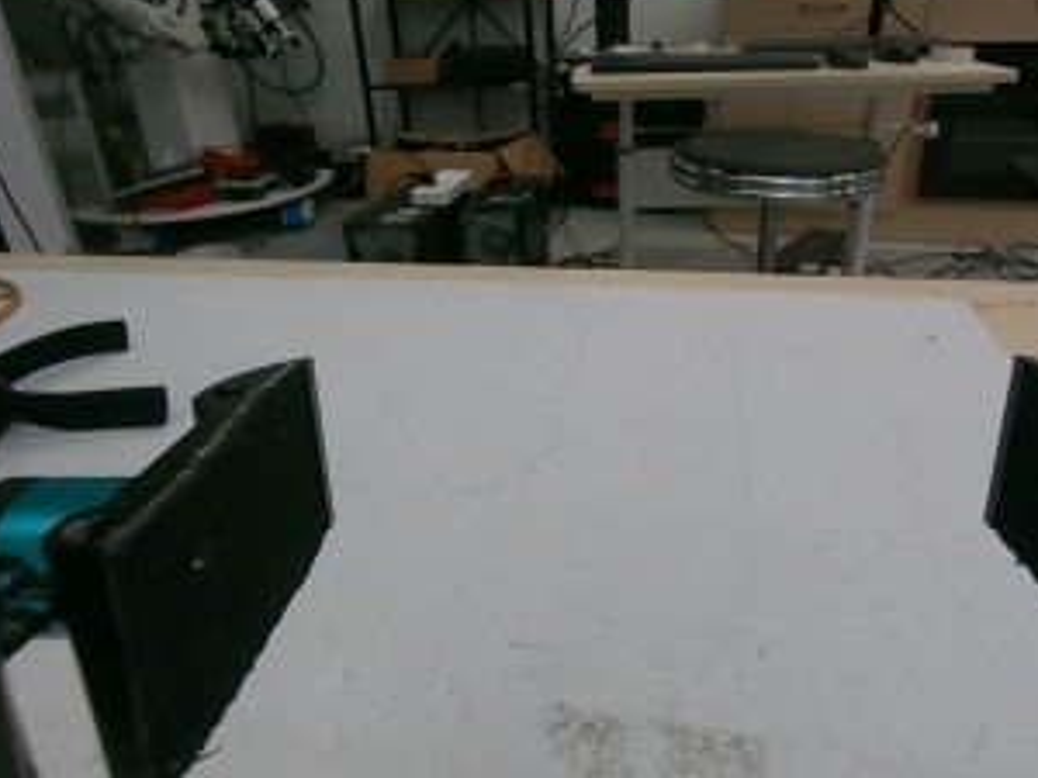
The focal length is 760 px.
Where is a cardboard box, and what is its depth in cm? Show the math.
Location: (493, 153)
Endpoints: (368, 169), (543, 148)
Size in the image = sqrt((543 - 368)^2 + (169 - 148)^2) = 176 px
True size ≈ 63.0 cm
Distance from the camera = focal length * true size / size in the image = 760 * 63.0 / 176 = 272.0 cm
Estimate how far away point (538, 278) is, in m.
0.451
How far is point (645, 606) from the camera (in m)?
0.211
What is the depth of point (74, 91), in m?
2.427
